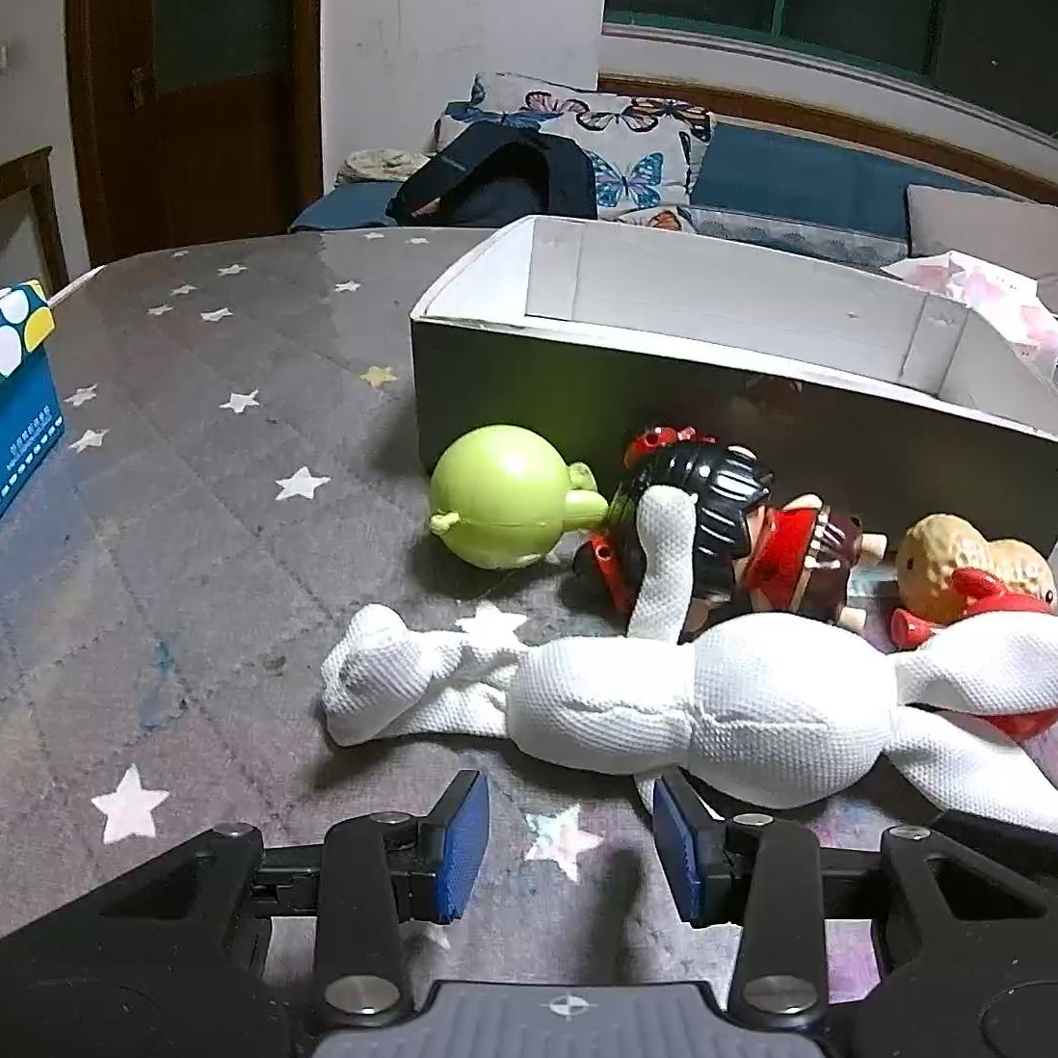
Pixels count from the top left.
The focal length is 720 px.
- the round green alien toy near column 505, row 492 breadth: 2 inches.
- which farther the white cardboard box near column 880, row 397 vs the white plush rabbit near column 778, row 710: The white cardboard box.
